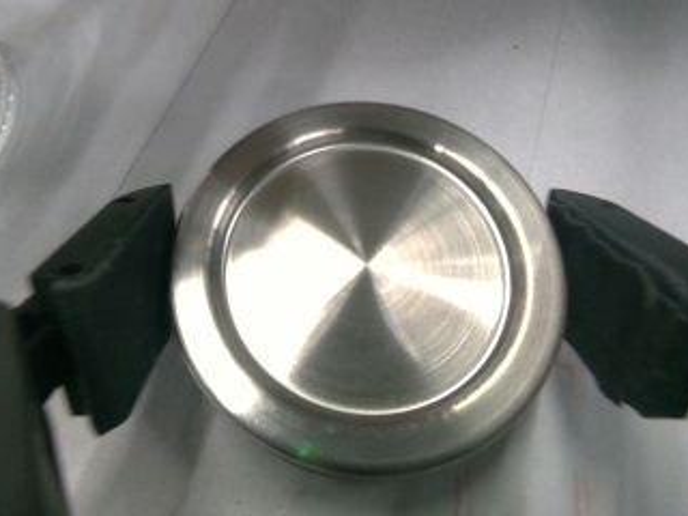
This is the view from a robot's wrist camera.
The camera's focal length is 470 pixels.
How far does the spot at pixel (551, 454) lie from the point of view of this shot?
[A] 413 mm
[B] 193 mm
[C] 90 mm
C
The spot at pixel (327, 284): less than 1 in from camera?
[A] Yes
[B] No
B
